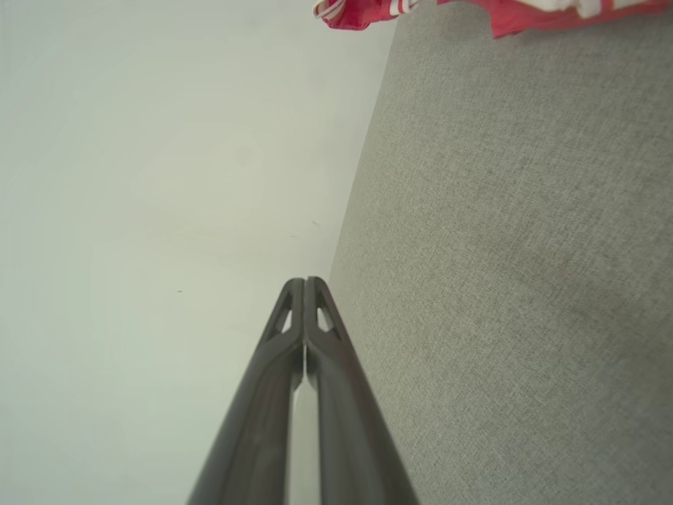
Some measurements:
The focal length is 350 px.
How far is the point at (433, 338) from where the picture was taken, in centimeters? 23.5 centimeters
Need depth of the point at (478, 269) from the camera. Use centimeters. 20.7 centimeters
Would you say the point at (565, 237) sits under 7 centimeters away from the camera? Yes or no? no
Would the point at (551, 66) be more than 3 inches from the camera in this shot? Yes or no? yes
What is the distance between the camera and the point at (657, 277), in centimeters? 12.4 centimeters
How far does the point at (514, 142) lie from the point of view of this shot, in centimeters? 19.9 centimeters
